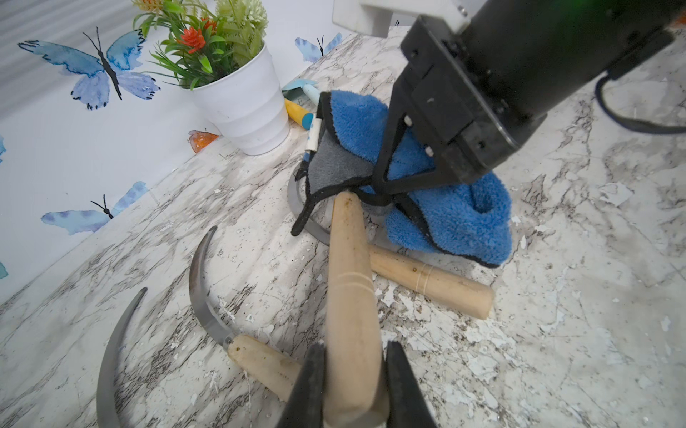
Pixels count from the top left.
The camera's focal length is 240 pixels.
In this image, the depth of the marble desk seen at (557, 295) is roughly 6.9 in.
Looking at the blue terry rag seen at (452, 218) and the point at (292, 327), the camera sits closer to the blue terry rag seen at (452, 218).
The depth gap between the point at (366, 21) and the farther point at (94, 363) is 4.7 in.
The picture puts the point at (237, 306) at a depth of 9.5 in.
